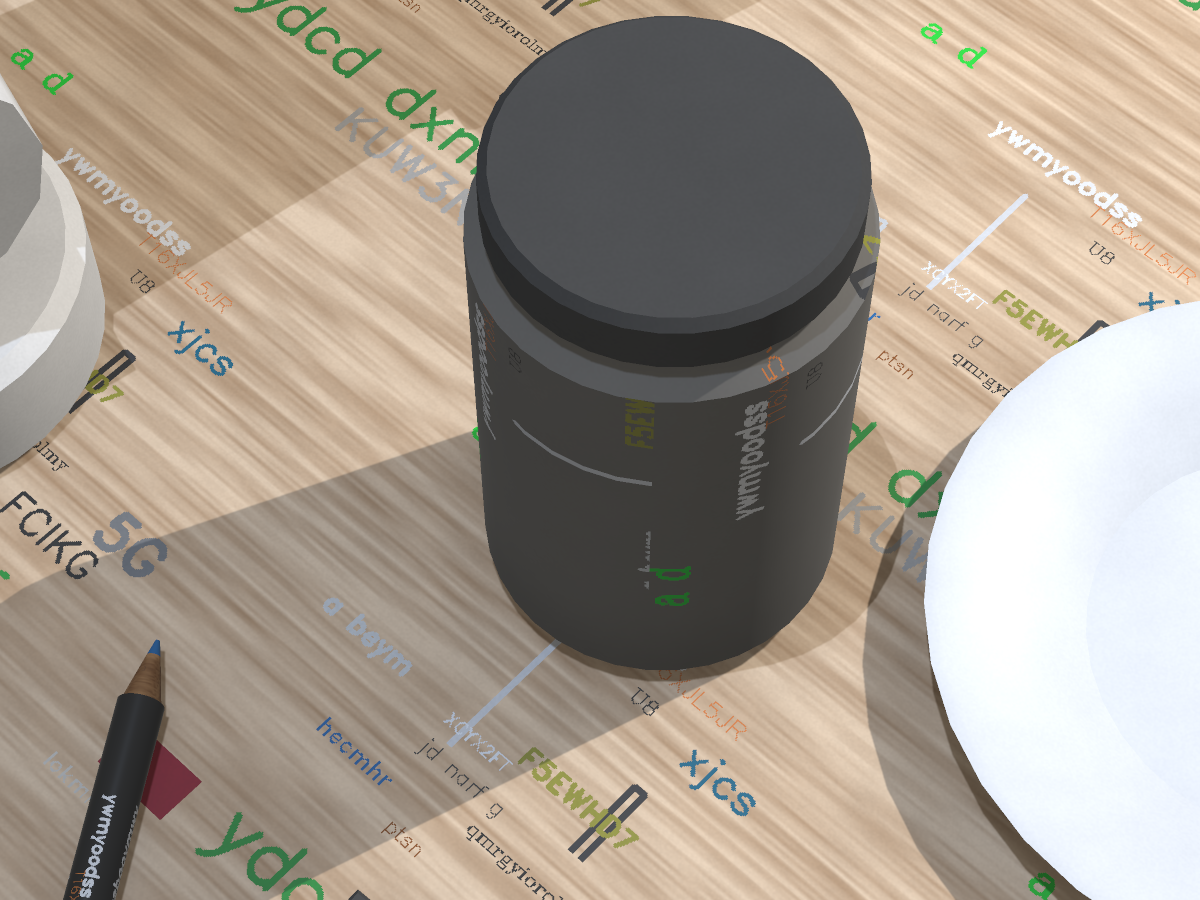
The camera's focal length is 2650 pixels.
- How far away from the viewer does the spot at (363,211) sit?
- 25.5 inches
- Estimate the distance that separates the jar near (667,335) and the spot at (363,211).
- 7.7 inches
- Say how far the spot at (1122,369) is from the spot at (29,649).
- 10.1 inches
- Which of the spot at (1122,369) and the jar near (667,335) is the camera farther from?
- the spot at (1122,369)
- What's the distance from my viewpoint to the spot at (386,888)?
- 22.0 inches
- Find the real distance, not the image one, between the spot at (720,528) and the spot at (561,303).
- 2.9 inches
